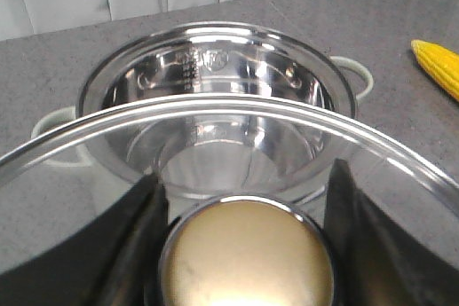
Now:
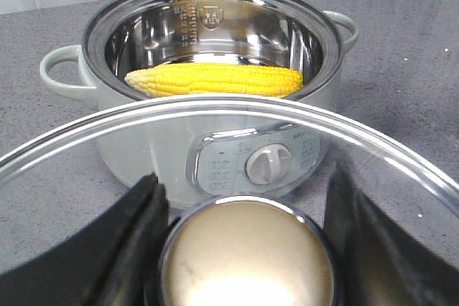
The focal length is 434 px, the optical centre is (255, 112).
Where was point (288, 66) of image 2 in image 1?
hidden
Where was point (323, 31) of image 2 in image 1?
[335, 85]
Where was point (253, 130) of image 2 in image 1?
hidden
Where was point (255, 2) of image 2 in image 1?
[263, 46]
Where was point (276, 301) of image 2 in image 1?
moved
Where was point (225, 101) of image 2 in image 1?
moved
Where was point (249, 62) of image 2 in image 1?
hidden
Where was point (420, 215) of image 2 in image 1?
hidden
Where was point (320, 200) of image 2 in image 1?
hidden
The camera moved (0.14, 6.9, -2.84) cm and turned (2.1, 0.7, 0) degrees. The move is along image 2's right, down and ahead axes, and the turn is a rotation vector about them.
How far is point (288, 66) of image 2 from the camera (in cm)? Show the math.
Same point in image 1: hidden, so can't triangulate
Estimated depth: about 47.4 cm
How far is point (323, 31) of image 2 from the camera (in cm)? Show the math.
Same point in image 1: (335, 85)
Lens distortion: small
Without the rotation = (335, 85) rotated by (-2.1, -0.7, 0) degrees = (329, 101)
Parallax in y = 101 - 31 = 70 px
Pixels from centre = 101 - 112 = -11 px
Depth = (focal length * move down - pixels from centre * move ahead) / parallax = (434 * 6.9 - (-11) * (-2.84)) / 70 = (2994.6 - 31.24) / 70 = 2963.36 / 70 = 42.3 cm
